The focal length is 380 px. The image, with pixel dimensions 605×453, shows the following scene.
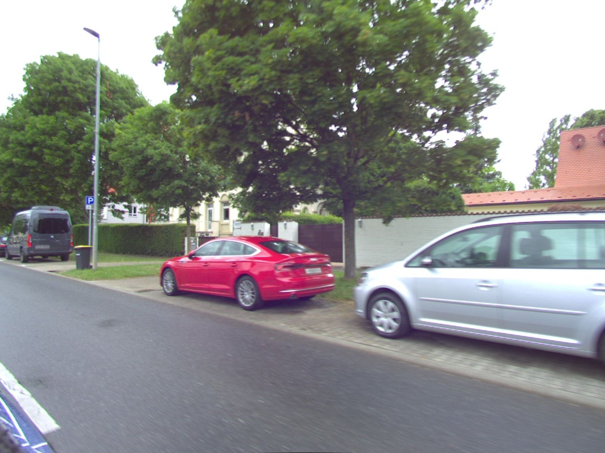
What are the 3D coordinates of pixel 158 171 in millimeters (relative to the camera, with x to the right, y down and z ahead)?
(-5354, -1973, 14100)

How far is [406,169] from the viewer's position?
8793mm

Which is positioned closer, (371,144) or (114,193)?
(371,144)

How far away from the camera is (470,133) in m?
7.26

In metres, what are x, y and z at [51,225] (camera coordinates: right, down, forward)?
(-12.43, -0.07, 18.89)

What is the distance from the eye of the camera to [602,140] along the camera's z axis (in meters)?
24.6

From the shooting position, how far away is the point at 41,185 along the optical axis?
22.0m

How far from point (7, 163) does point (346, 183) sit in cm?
2124

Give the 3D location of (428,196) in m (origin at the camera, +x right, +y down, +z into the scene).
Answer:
(3.03, -0.71, 9.04)

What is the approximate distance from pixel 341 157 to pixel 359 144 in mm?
549

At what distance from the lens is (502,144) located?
736cm

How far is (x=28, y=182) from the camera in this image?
69.7ft

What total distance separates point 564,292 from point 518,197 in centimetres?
2398

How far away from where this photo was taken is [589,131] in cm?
2581

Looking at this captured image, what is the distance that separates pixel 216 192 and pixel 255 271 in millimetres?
9422

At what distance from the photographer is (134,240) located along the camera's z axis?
28350 mm

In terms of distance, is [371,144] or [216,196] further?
[216,196]

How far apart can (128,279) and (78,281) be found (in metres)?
1.41

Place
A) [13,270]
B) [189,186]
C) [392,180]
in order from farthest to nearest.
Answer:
[13,270], [189,186], [392,180]

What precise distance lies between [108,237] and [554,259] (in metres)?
32.9

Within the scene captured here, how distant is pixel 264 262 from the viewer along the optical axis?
683 cm

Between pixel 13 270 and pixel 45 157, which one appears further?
pixel 45 157

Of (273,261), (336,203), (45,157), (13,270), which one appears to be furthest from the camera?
(45,157)
